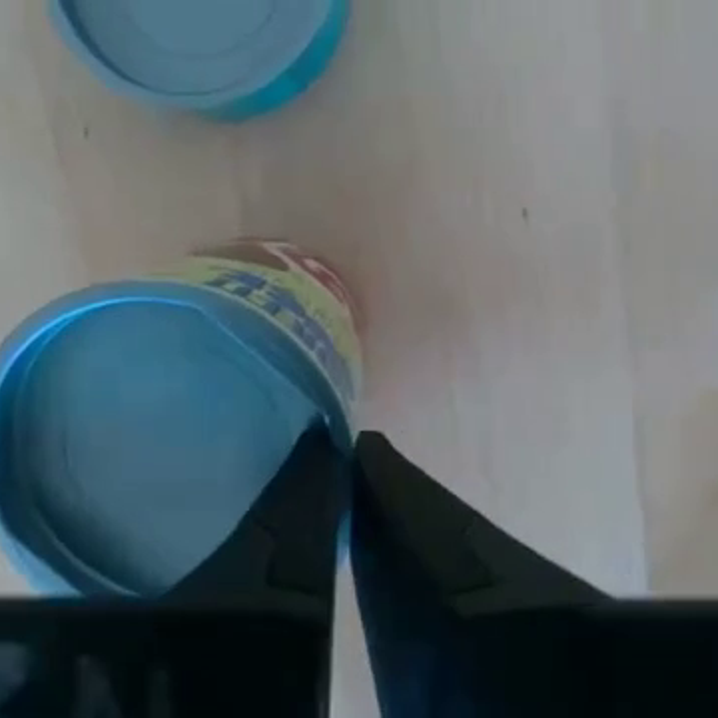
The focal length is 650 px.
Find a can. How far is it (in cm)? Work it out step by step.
Pixel: (222, 58)
Endpoints: (84, 60), (330, 60)
Size in pixels = 330 − 84 = 246 px
Physical size ≈ 5.5 cm
Depth = focal length × physical size ÷ size in pixels = 650 × 5.5 ÷ 246 = 14.5 cm
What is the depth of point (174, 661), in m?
0.035
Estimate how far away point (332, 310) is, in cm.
13.9
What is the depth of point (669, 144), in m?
0.145
